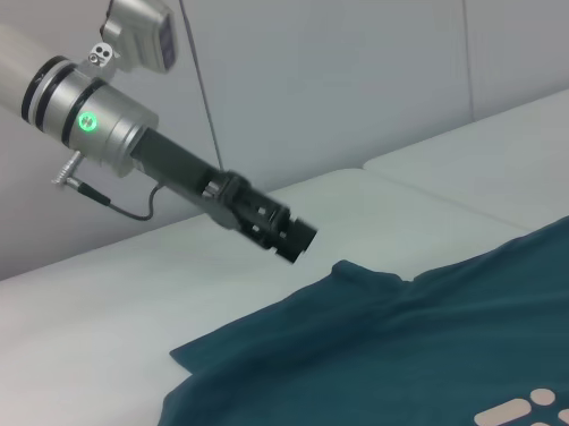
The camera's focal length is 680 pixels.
Distance of point <257, 374> from the lens? I need it in mm. Reply in plain English.
Along the camera's viewing axis, point <257, 374> is 515 millimeters out.

From the camera's viewpoint, is point <264, 296> closer in than point <285, 42>? Yes or no?
Yes

Need depth of point <187, 397> from the camera. I need it in mm. Reply in plain English.
The depth at point <187, 397> is 506 millimeters.

